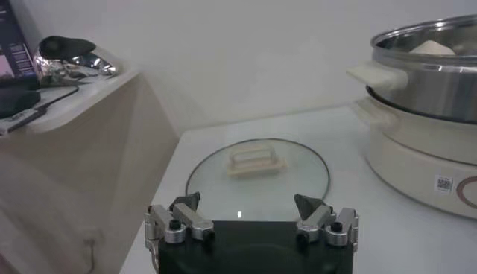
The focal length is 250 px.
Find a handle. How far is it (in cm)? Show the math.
Location: (384, 78)
Opposite edges: (349, 68), (406, 86)
Apparent size = sqrt((406 - 349)^2 + (86 - 68)^2) = 60 px
True size: about 8.1 cm
Depth = focal length * true size / apparent size = 250 * 8.1 / 60 = 33.8 cm
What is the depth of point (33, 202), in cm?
88.7
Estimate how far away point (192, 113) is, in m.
0.721
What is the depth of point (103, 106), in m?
0.711
